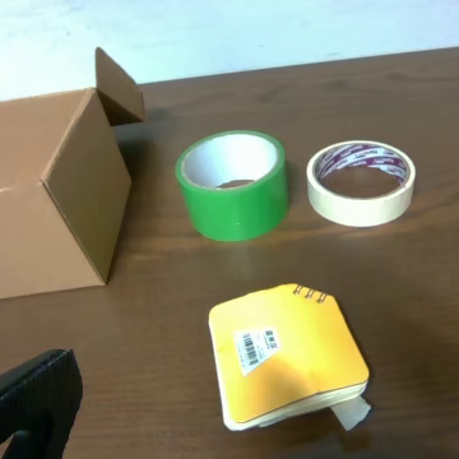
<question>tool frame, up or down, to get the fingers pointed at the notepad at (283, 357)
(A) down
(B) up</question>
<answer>A</answer>
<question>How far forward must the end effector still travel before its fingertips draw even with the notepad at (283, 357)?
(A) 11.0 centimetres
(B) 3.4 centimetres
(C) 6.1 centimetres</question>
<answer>A</answer>
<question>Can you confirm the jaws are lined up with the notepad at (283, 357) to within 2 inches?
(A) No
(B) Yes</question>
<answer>A</answer>
